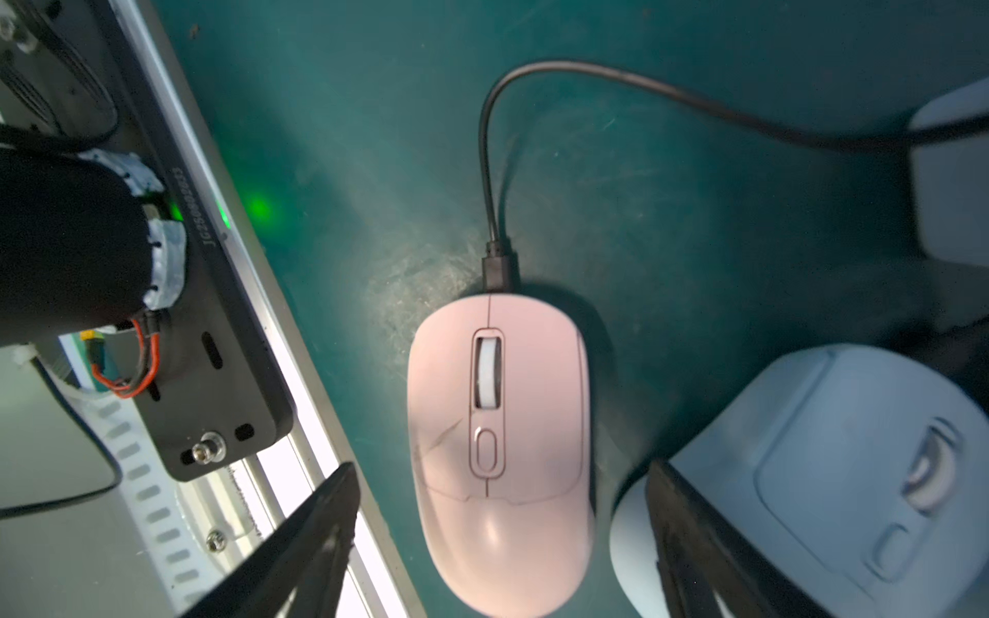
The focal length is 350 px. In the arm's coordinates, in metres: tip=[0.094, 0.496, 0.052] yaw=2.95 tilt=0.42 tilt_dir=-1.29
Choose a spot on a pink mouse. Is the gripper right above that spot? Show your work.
Pink mouse: pixel (500, 455)
Spot straight below the gripper: (497, 487)
Error right in the image ≈ 0.000 m
Error up in the image ≈ 0.008 m
Image right, in the arm's axes = (cos(yaw), sin(yaw)) = (cos(2.95), sin(2.95)) = (-0.982, 0.190)
Image up, in the arm's axes = (-sin(yaw), cos(yaw)) = (-0.190, -0.982)
Move = error right · image right + error up · image up = 0.000 · (-0.982, 0.190) + 0.008 · (-0.190, -0.982) = (-0.002, -0.008) m
Goal = tip + move = (0.094, 0.496) + (-0.002, -0.008) = (0.092, 0.488) m
Length of the move = √((-0.002)² + (-0.008)²) = 0.008 m
Lined up (within 0.02 m)? 0.008 < 0.02, so yes
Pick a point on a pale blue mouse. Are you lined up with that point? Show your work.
Pale blue mouse: pixel (830, 455)
Spot straight below the gripper: (497, 487)
Error right in the image ≈ 0.085 m
Error up in the image ≈ 0.013 m
Image right, in the arm's axes = (cos(yaw), sin(yaw)) = (cos(2.95), sin(2.95)) = (-0.982, 0.190)
Image up, in the arm's axes = (-sin(yaw), cos(yaw)) = (-0.190, -0.982)
Move = error right · image right + error up · image up = 0.085 · (-0.982, 0.190) + 0.013 · (-0.190, -0.982) = (-0.086, 0.003) m
Goal = tip + move = (0.094, 0.496) + (-0.086, 0.003) = (0.008, 0.499) m
Length of the move = √((-0.086)² + 0.003²) = 0.086 m
Lined up (within 0.02 m)? 0.086 ≥ 0.02, so no
